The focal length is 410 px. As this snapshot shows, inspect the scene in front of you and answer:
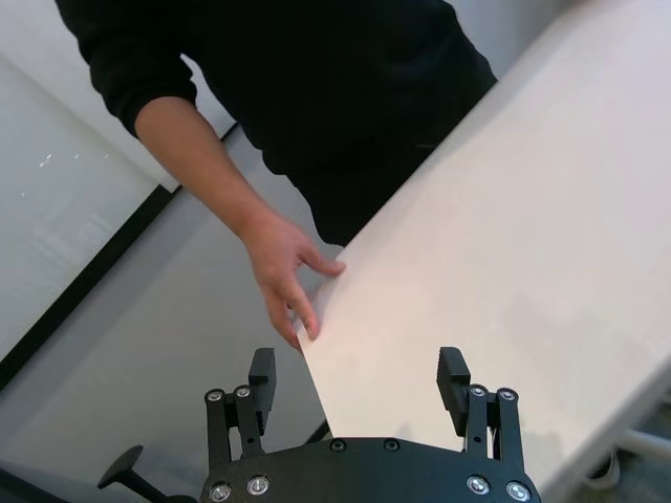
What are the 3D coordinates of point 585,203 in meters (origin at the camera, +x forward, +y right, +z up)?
(0.292, 0.182, 0.037)

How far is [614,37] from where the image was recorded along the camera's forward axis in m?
0.425

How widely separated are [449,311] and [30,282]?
1337 millimetres

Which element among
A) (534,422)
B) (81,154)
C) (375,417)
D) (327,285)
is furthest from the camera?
(81,154)

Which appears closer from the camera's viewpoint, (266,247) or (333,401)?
(333,401)

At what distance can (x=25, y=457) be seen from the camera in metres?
1.323

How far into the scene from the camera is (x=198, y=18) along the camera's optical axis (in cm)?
50.9

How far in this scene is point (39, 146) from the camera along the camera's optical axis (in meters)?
1.144

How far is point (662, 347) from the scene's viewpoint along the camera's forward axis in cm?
19.3

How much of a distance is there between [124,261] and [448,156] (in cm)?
109.9

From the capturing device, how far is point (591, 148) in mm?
327

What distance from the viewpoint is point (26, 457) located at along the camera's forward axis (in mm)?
1323

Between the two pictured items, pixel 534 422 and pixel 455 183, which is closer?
pixel 534 422

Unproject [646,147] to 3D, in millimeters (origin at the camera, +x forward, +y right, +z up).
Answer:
(289, 224, 77)

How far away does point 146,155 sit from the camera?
47.88 inches

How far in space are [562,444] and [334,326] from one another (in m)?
0.263

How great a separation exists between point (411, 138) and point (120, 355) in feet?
3.954

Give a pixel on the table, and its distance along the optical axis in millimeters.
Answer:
(524, 262), 294 millimeters
